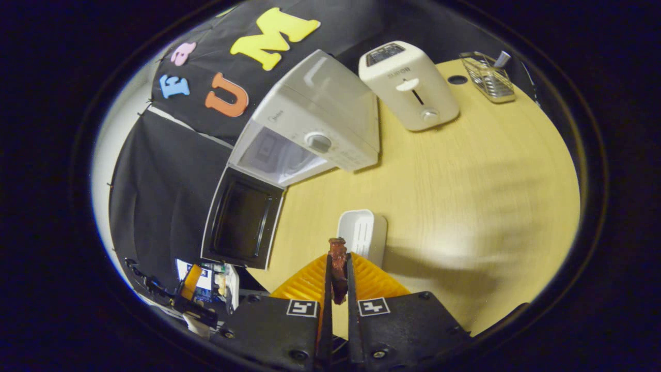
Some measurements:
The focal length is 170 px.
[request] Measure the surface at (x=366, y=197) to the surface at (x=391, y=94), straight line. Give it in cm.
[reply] 21.6cm
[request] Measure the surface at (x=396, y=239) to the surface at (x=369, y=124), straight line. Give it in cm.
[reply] 23.7cm
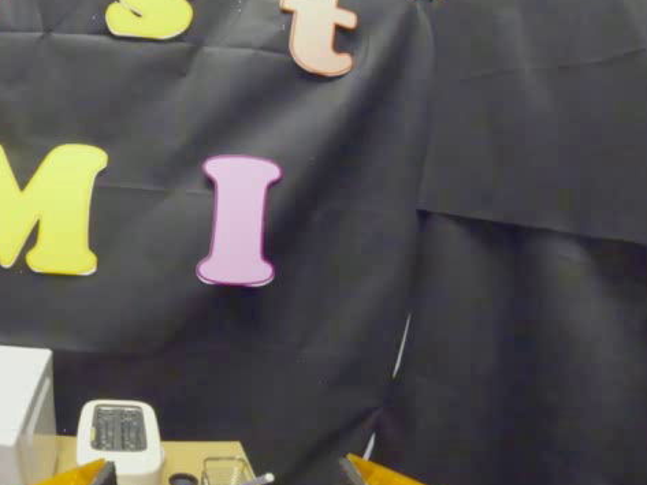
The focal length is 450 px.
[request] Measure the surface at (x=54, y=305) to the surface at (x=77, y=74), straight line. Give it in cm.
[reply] 58.9cm
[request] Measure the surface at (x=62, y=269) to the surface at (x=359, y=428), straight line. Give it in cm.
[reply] 90.2cm
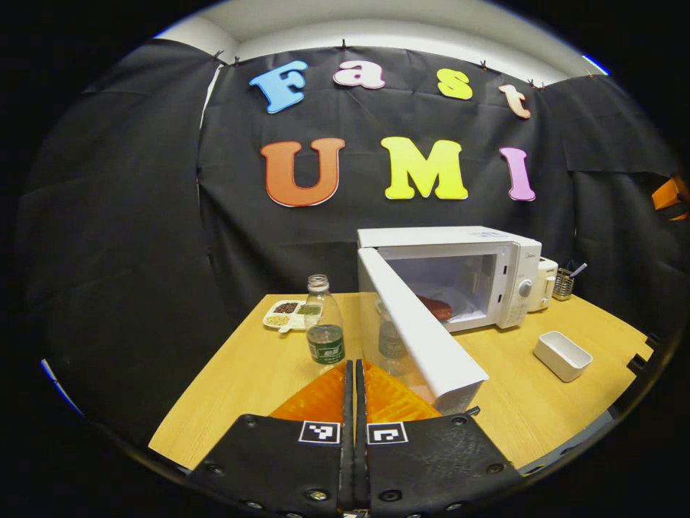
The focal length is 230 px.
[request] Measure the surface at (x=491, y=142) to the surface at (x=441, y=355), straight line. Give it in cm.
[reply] 107.0cm
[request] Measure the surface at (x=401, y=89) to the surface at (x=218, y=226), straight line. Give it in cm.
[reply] 96.1cm
